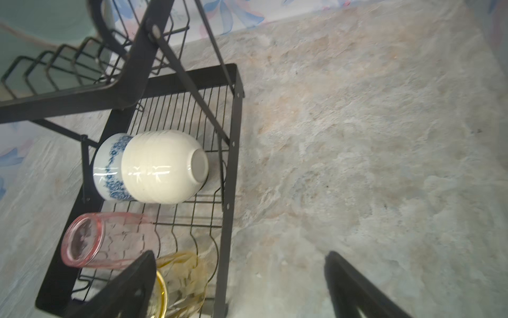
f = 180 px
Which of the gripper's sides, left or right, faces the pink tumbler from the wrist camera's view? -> left
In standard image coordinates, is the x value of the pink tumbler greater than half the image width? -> no
